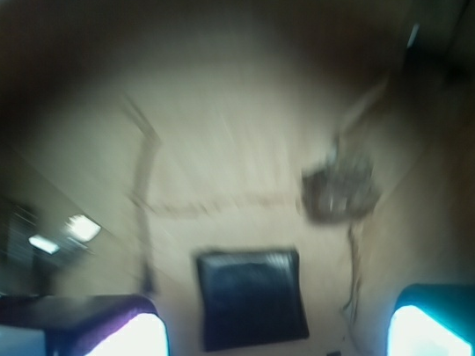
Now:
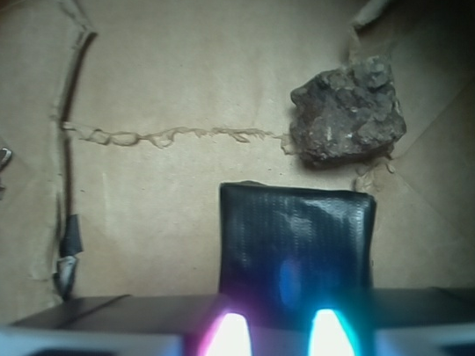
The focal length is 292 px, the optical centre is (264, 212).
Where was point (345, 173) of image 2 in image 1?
[342, 226]
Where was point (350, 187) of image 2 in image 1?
[346, 235]
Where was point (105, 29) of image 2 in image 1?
[162, 129]
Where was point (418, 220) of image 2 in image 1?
[395, 252]
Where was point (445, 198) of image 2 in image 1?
[413, 235]
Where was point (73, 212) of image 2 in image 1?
[148, 265]
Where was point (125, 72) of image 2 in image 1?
[180, 161]
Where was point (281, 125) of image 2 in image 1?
[294, 193]
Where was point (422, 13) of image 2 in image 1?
[387, 106]
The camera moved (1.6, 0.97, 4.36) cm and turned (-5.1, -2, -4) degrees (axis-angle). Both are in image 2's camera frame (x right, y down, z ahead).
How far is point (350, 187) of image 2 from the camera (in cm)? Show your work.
In image 1: (346, 235)
Lens distortion: small
With the camera's turn undone = (346, 235) rotated by (5.1, 2, 4) degrees = (356, 215)
Disparity in y = 215 - 187 = 28 px
Pixels from centre = 215 - 212 = 3 px
Depth = (focal length × move down - pixels from centre × move ahead) / disparity = (292 × 0.97 - 3 × 4.36) / 28 = (283.24 - 13.08) / 28 = 270.16 / 28 = 9.6 cm
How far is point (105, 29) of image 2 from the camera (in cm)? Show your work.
In image 1: (162, 129)
Lens distortion: too large to triangulate
Estimated depth ≈ 10.4 cm
